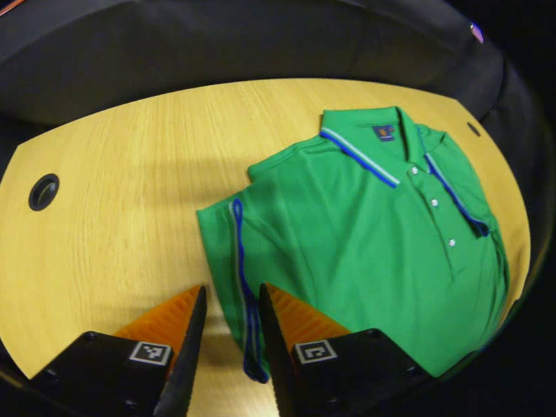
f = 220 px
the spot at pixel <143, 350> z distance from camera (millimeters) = 56
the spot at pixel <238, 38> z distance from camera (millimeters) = 214
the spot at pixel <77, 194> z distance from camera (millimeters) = 181
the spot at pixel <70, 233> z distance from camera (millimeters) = 162
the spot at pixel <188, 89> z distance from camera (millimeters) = 273
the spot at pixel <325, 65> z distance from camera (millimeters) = 304
